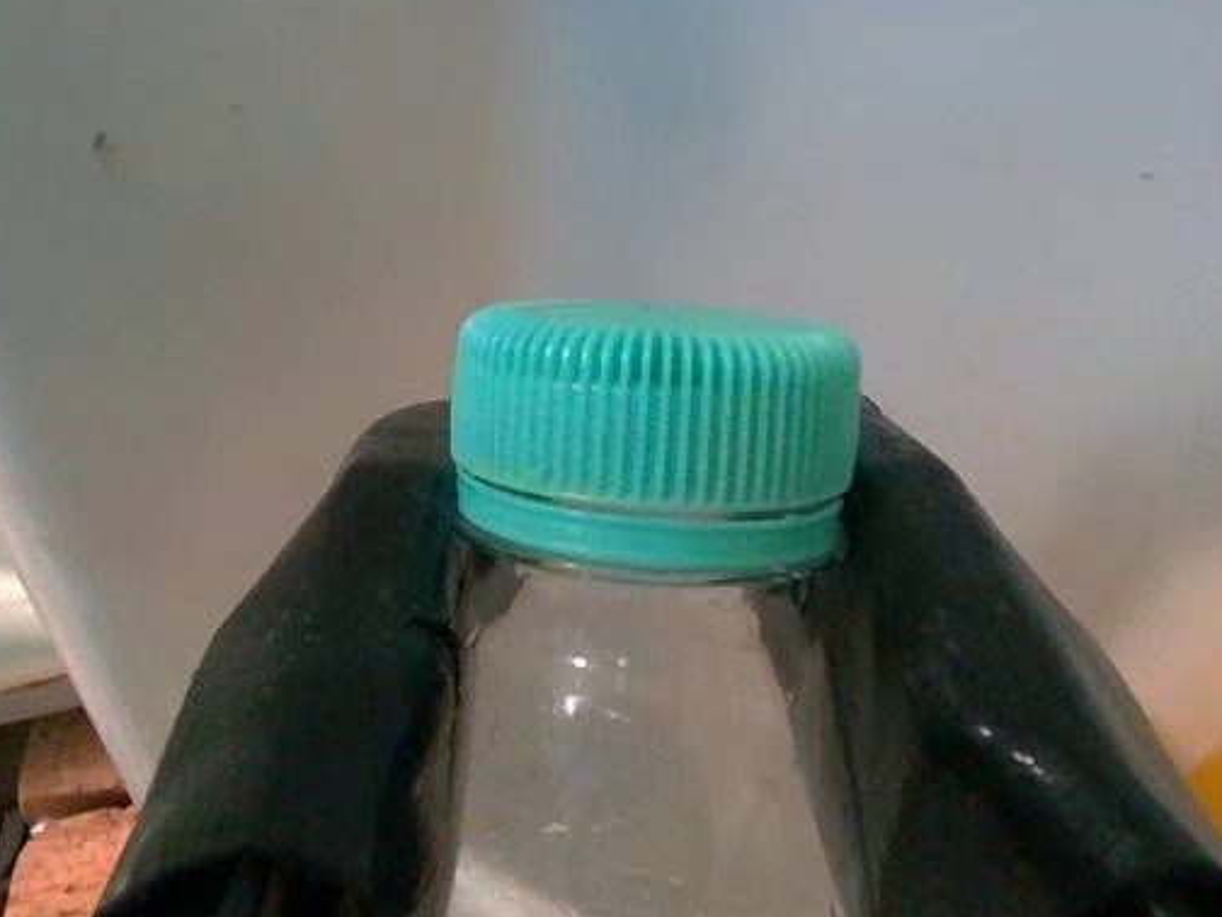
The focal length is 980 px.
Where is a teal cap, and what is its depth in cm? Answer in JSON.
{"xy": [658, 437], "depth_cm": 6.5}
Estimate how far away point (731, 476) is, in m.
0.066
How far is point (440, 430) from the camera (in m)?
0.078
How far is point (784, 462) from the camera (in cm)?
6.7
